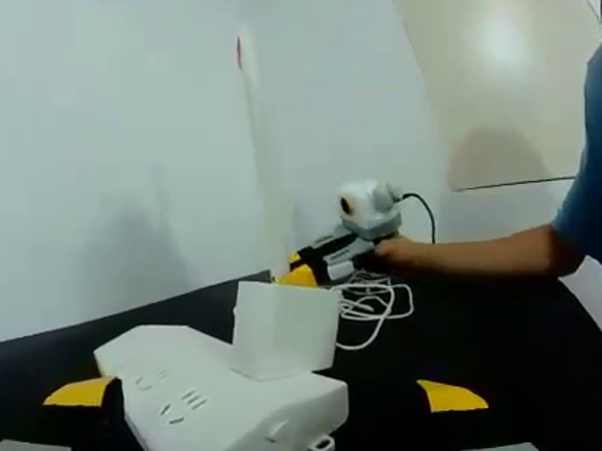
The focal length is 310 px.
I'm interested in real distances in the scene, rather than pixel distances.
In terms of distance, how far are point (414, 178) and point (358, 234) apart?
37.2 cm

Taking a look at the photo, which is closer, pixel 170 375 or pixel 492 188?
pixel 170 375

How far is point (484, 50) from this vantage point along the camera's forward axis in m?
0.542

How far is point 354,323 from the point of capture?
31.0cm

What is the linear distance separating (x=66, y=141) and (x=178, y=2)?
574mm

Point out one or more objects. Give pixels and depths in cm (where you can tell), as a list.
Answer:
- black counter (517, 352): 16.9 cm
- boxy white plug (283, 332): 15.0 cm
- thin white lamp stem (262, 151): 41.0 cm
- white power strip (216, 422): 10.6 cm
- pale panel (503, 56)

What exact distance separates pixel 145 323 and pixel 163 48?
0.665m

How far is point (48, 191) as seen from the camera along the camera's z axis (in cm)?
39.5

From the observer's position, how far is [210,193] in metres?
0.717

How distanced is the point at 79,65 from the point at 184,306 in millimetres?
548

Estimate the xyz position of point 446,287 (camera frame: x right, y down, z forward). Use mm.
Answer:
(206, 84, 388)

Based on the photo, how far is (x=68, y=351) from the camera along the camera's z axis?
0.263 meters

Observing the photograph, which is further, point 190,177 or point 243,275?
point 243,275

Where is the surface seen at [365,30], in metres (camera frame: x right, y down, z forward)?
(0.189, -0.530, 0.695)

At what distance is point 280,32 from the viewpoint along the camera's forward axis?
83.4 centimetres

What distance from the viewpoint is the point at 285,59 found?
83.5cm

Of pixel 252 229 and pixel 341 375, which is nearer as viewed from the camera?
pixel 341 375

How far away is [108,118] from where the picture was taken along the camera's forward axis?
50.6cm
